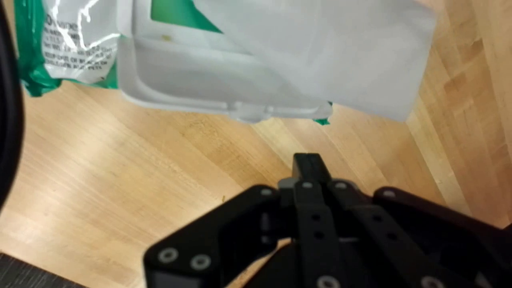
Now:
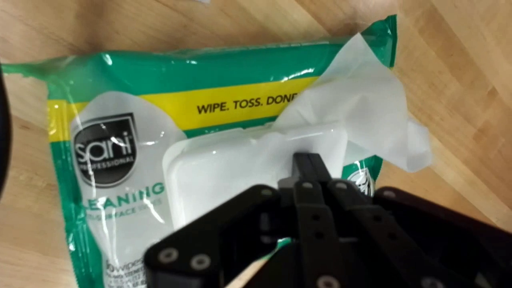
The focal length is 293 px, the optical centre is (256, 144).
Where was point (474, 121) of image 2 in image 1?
[450, 69]
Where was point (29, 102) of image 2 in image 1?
out of view
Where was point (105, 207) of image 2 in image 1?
out of view
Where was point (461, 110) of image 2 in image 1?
[441, 50]
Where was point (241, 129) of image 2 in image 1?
out of view
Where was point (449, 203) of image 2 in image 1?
[401, 145]
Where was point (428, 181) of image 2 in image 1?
hidden
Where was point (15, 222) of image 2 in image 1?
out of view
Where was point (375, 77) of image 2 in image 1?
out of view
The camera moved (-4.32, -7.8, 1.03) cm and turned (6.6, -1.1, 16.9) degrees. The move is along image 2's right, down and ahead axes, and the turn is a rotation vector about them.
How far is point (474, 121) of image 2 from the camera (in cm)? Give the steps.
Match in image 1: (450, 69)
Lens distortion: small
With the camera's turn undone = (450, 69) rotated by (-6.6, 1.1, -16.9) degrees = (427, 51)
Parallax in y = 51 − 121 = -70 px
Pixels from centre = 51 − 144 = -93 px
Depth = (focal length × move down − pixels from centre × move ahead) ÷ parallax = (293 × (-7.8) − (-93) × 1.03) ÷ (-70) = (-2285.4 − (-95.79)) ÷ (-70) = -2189.61 ÷ (-70) = 31.3 cm
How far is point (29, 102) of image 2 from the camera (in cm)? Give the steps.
Match in image 1: out of view, so can't triangulate
Estimated depth ≈ 17.1 cm
